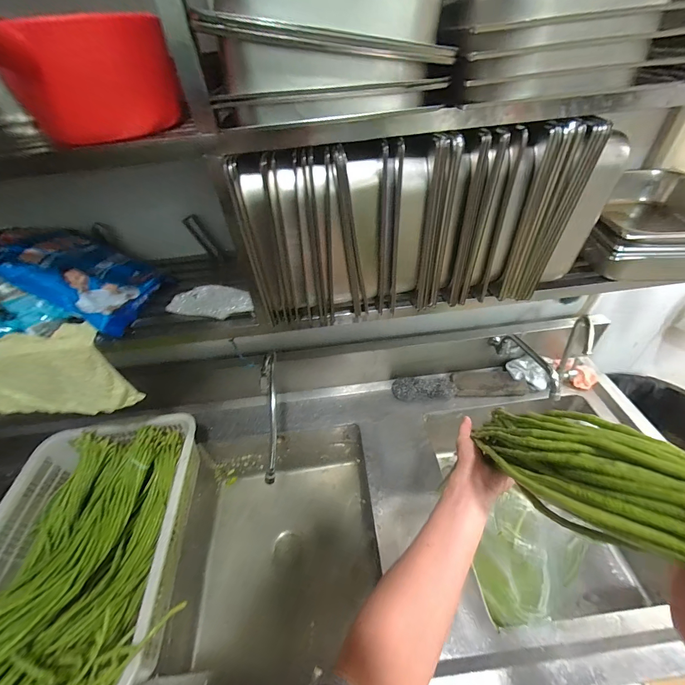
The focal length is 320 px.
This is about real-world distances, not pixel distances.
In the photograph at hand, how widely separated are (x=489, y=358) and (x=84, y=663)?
43.19 inches

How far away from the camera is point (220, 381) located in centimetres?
91.9

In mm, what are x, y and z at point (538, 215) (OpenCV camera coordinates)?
(277, -179, 454)

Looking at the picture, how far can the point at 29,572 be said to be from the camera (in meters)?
0.62

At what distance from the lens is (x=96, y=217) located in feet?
2.09

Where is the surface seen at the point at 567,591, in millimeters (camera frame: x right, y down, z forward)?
(559, 620, 800)

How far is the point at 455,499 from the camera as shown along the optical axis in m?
0.39

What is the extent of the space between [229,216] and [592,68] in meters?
0.47

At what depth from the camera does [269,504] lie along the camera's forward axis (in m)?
0.99

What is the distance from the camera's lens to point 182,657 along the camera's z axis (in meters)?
0.70

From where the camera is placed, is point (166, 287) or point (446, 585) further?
point (166, 287)

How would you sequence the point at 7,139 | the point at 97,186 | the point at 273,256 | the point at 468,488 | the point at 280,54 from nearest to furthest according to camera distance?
the point at 280,54, the point at 468,488, the point at 273,256, the point at 7,139, the point at 97,186

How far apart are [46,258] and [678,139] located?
1.23 meters

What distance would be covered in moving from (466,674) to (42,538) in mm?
872

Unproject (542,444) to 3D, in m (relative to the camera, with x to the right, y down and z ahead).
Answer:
(0.178, 0.091, 0.287)

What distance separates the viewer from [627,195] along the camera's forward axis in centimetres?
71.7

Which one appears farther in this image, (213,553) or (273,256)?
(213,553)

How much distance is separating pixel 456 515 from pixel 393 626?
129 millimetres

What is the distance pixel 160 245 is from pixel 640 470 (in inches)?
39.29

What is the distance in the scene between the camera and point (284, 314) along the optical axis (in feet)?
1.74

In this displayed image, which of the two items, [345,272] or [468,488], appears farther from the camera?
[345,272]

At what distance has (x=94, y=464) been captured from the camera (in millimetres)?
733

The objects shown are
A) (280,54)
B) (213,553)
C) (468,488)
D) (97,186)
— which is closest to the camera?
(280,54)
